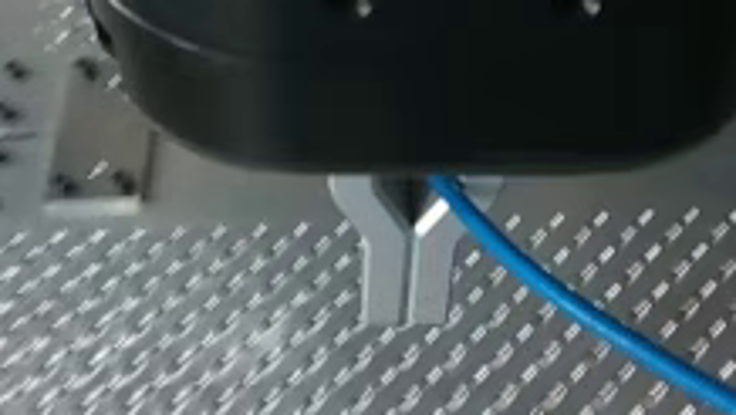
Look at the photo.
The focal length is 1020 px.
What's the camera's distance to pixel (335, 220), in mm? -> 487 millimetres
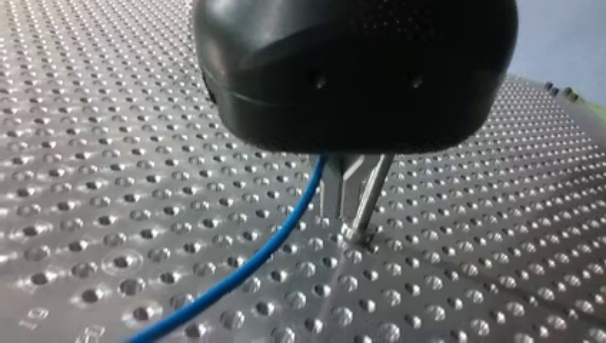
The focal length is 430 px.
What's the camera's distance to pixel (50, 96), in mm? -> 277 millimetres
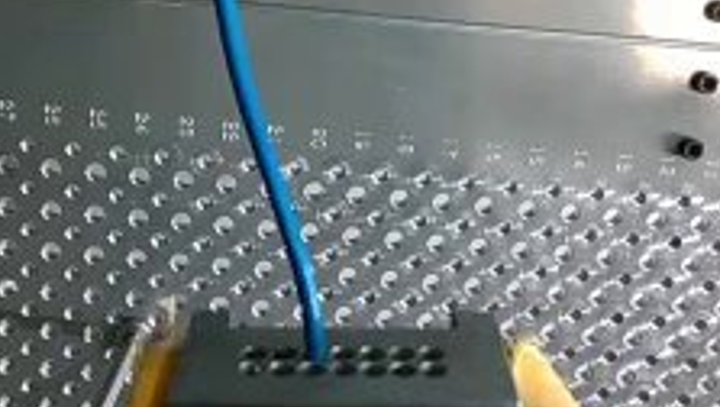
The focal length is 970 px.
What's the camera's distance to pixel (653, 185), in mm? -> 453 millimetres
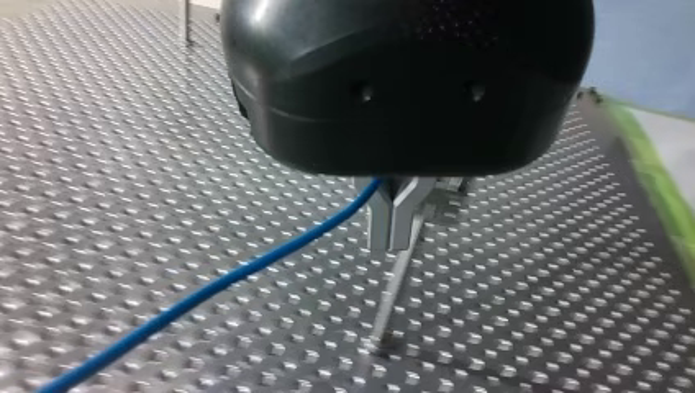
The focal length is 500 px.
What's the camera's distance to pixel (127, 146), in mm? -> 425 millimetres
